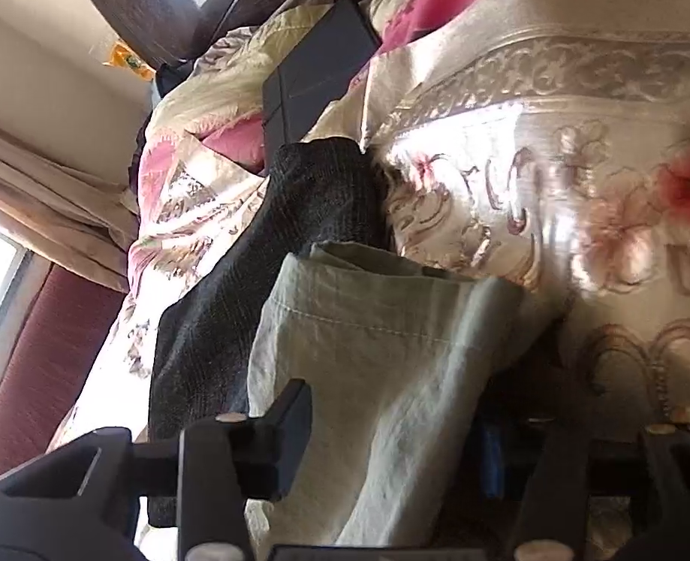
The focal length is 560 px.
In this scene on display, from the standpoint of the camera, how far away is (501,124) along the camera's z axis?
18.0cm

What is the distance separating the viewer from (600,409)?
11.4 cm

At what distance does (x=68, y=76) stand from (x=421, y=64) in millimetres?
2369

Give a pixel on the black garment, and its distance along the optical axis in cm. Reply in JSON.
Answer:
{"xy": [311, 206], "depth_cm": 33.8}

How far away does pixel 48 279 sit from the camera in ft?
7.03

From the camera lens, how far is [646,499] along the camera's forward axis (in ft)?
0.23

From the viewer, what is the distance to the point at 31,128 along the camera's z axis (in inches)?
82.25

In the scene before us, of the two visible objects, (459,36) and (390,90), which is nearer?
(459,36)

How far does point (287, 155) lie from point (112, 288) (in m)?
2.00

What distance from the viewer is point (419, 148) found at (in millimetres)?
270

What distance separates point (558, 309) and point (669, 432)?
5.2cm

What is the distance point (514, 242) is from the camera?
17.7 centimetres

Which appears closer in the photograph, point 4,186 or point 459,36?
point 459,36

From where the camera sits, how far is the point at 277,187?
369 mm

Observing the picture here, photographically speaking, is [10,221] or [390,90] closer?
[390,90]

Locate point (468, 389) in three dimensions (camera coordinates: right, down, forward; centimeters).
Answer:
(2.4, 2.2, 10.7)

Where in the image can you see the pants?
[387, 327]

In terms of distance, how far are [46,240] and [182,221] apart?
1.65 meters

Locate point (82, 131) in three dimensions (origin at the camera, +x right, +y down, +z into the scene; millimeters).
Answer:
(-1158, -641, 2194)
